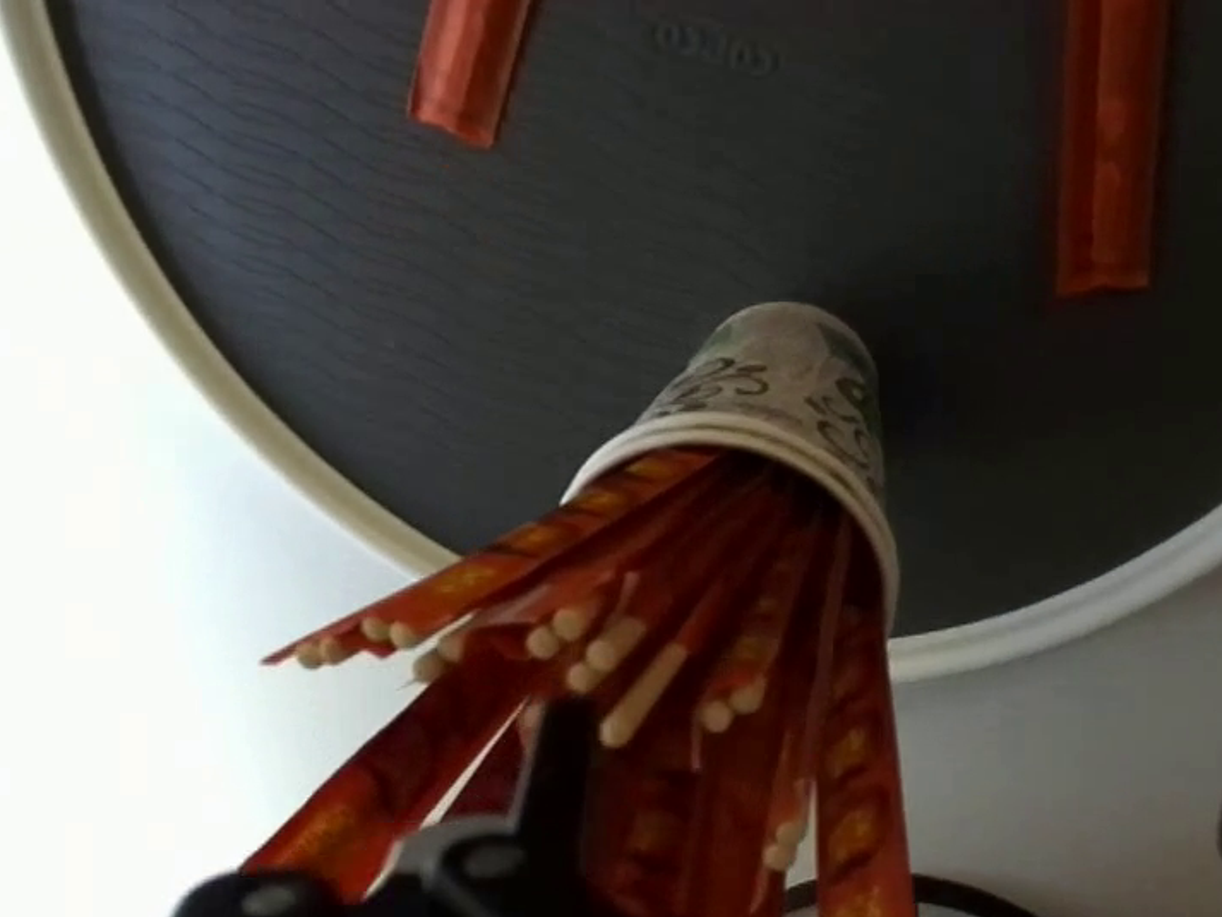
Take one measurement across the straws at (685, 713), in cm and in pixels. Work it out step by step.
Actual size ≈ 10.7 cm
Edge pixels: (337, 622), (894, 768)
Size in the image = √((894 - 337)² + (768 - 622)²) = 576 px
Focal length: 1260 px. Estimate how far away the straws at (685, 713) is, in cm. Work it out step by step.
Depth = focal length × actual size / size in the image = 1260 × 10.7 / 576 = 23.4 cm
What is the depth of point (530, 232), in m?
0.403
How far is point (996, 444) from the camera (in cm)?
40.7
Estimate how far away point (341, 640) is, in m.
0.205
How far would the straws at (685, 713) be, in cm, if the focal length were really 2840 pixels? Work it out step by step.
Depth = focal length × actual size / size in the image = 2840 × 10.7 / 576 = 52.8 cm
